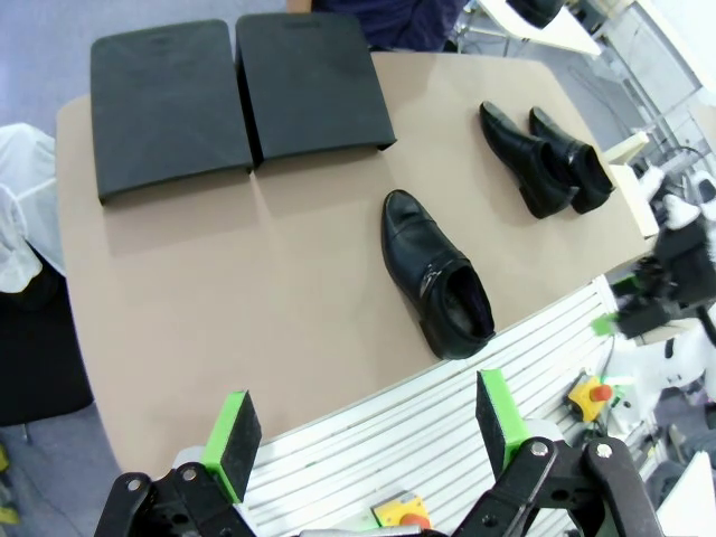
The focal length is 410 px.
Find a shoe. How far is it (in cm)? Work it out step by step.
Position in the image: (429, 269)
Edge pixels: (401, 290), (464, 255)
Size in pixels = sqrt((464 - 401)^2 + (290 - 255)^2) = 72 px
Physical size: about 10.4 cm
Depth = focal length * physical size / size in pixels = 410 * 10.4 / 72 = 59.2 cm
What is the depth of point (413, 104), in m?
0.729
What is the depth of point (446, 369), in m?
0.735
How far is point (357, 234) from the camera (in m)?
0.604
